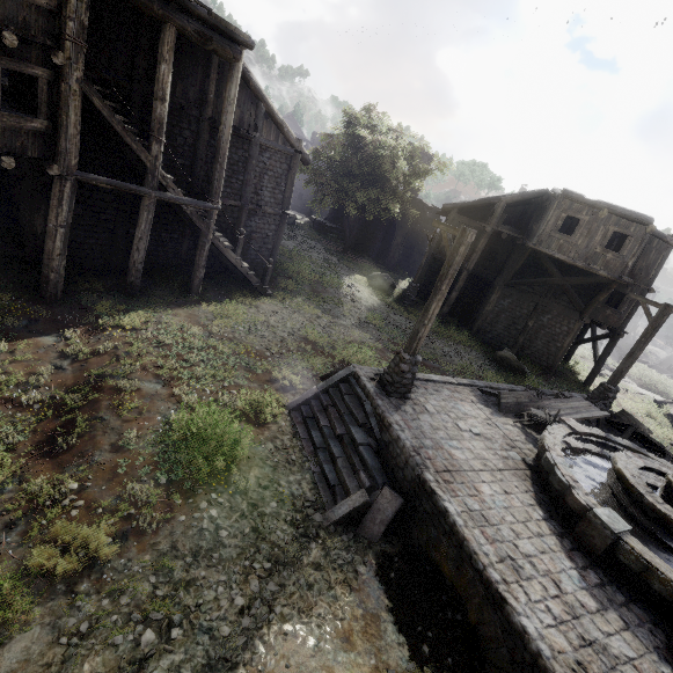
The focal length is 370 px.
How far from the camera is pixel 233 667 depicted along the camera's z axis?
207 inches

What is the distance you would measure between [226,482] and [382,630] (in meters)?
3.93

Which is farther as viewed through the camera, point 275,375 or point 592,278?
point 592,278

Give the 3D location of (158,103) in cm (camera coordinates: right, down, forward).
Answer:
(-546, -715, 1124)

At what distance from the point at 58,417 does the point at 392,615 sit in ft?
26.6

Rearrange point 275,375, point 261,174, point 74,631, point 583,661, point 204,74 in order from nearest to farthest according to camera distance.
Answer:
point 74,631 → point 583,661 → point 275,375 → point 204,74 → point 261,174

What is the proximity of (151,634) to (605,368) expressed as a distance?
37811 mm

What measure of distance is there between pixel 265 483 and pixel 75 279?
10.3 metres

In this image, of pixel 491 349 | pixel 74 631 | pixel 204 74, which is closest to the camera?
pixel 74 631

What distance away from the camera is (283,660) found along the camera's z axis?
5516mm

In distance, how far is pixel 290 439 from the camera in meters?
9.71

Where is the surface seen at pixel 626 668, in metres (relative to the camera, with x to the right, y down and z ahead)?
(4.26, 4.88, 5.53)

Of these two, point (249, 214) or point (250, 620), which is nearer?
point (250, 620)

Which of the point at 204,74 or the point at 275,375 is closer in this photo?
the point at 275,375

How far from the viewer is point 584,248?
62.7 feet

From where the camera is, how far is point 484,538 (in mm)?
6868

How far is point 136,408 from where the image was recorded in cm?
887

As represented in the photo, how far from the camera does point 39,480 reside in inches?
275

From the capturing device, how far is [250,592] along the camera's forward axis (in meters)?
6.17

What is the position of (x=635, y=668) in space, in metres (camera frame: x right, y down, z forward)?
(4.43, 4.92, 5.58)

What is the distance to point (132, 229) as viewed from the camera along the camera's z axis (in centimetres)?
1449

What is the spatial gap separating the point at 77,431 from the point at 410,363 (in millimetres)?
7995

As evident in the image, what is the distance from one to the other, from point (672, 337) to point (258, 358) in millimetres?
80494
